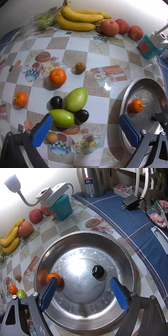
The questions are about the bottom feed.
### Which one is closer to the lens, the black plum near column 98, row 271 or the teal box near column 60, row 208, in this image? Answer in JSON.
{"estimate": "black plum"}

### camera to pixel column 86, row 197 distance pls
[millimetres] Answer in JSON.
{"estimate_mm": 345}

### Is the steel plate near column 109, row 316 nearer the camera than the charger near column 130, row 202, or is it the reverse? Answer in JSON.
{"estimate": "steel plate"}

